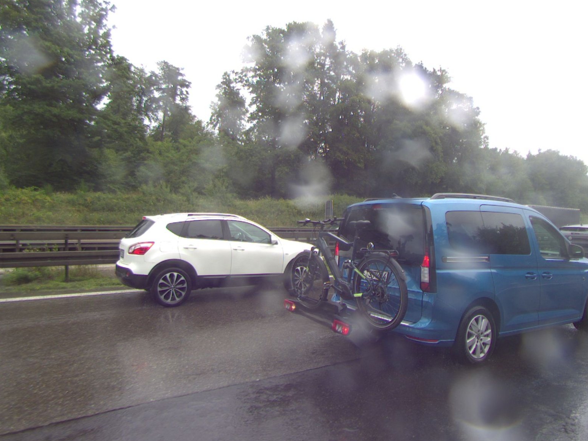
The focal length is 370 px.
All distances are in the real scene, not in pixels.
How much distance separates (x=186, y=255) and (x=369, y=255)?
4024mm

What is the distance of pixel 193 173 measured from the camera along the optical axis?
152 ft

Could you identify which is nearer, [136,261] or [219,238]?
[136,261]

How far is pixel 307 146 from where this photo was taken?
51.2 m

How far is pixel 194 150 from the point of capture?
174ft

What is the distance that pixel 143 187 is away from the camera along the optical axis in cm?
3545

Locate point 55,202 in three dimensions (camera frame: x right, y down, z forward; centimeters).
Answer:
(-1998, -145, 3131)

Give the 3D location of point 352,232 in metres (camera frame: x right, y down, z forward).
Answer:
(0.57, 0.11, 3.60)

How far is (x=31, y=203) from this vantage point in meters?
30.5

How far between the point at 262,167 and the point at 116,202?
24.7 m

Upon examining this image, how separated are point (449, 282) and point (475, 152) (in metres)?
79.2

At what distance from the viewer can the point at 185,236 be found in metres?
6.69

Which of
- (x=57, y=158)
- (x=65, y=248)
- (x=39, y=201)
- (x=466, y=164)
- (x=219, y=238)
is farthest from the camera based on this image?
(x=466, y=164)

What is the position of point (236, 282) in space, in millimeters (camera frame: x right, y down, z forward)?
(-1098, 1117, 7069)

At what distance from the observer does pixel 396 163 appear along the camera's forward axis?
2334 inches

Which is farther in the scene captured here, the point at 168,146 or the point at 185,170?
the point at 168,146

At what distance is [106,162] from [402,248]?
1820 inches

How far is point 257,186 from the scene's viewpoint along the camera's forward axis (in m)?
53.8

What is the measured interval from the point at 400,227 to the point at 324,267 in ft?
2.77

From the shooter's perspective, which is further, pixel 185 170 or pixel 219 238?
pixel 185 170

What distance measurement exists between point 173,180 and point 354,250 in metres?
43.3

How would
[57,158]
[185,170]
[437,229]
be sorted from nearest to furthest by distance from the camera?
1. [437,229]
2. [57,158]
3. [185,170]

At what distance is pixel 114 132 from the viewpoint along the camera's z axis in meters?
36.5
